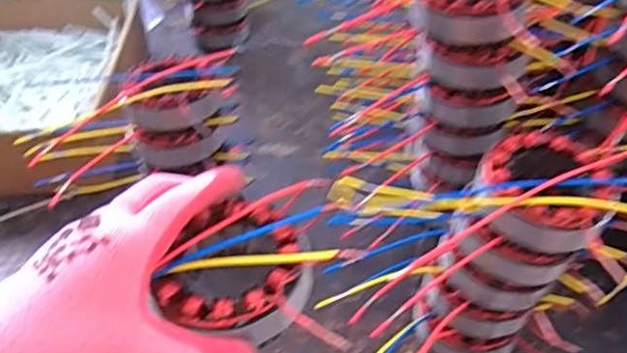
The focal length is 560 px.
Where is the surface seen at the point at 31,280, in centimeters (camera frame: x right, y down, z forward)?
(-13.1, 4.8, 27.4)

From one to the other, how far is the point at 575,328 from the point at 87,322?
413 mm

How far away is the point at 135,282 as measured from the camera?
0.280 meters

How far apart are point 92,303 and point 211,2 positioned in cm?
62.2

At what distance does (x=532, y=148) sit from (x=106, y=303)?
289 millimetres

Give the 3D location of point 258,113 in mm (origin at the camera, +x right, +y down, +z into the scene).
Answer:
(-72, -84, 753)

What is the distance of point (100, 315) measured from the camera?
0.268 m

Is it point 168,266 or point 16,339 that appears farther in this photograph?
point 168,266

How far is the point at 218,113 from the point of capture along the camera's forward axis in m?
0.531

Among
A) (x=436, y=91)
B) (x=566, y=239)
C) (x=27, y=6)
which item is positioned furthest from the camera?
(x=27, y=6)

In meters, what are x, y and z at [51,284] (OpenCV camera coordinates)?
(-0.119, 0.049, 0.267)

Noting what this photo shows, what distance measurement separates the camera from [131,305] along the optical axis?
0.277 meters

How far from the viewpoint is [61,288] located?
26.4 centimetres

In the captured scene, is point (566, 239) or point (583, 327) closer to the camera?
point (566, 239)

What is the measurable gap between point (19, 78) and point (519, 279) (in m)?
0.628

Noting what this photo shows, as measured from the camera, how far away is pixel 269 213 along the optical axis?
1.126ft

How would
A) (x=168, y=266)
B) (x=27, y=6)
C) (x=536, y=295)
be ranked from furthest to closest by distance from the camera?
(x=27, y=6) > (x=536, y=295) > (x=168, y=266)

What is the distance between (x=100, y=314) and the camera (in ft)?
0.881

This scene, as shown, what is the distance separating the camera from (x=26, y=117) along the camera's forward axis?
0.677 metres

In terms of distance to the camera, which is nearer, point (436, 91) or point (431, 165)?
point (436, 91)

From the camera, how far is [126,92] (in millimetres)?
506

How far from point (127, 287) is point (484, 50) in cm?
29.4

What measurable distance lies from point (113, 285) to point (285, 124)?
0.463 metres
